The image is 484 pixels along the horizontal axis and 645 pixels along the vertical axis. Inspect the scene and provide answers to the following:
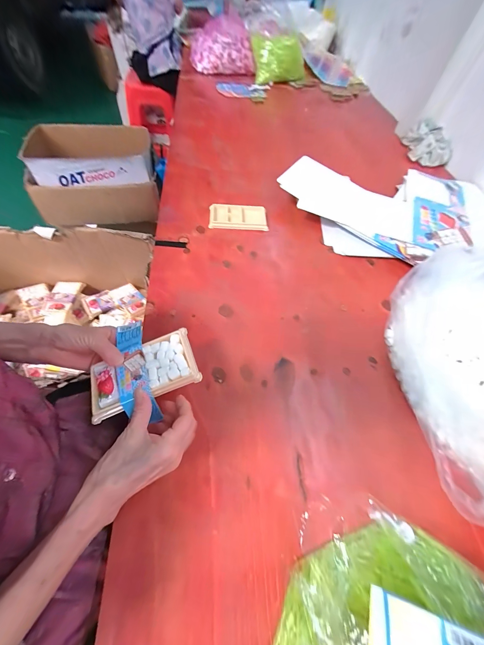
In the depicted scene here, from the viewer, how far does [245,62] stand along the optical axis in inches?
45.01

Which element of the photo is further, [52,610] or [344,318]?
[344,318]

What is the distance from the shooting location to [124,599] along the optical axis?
0.245 m

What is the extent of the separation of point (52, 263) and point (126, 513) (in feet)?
2.374

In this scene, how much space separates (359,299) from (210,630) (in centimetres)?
50.9

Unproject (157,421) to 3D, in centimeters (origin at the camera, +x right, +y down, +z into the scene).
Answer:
(-10.8, 12.8, 31.1)

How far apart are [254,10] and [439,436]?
1564 mm

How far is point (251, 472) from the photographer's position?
32.1 centimetres

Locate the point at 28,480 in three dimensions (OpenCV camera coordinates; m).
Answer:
(-0.229, 0.170, 0.260)

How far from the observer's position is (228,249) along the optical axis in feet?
1.756

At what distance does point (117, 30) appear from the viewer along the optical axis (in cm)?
160.1

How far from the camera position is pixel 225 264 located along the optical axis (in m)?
0.509

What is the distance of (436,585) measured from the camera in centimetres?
24.7

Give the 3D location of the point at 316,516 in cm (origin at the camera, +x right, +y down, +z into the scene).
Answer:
(9.1, 23.7, 29.6)

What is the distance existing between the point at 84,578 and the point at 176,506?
13.7 cm

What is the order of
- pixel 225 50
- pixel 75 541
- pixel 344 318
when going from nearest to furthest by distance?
pixel 75 541 → pixel 344 318 → pixel 225 50

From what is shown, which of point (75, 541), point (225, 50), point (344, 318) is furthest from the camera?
point (225, 50)

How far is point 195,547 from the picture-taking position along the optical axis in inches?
10.76

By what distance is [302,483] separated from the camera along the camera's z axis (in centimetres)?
31.5

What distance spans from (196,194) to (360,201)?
436mm

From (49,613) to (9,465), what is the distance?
198mm

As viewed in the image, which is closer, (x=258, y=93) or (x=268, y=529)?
(x=268, y=529)
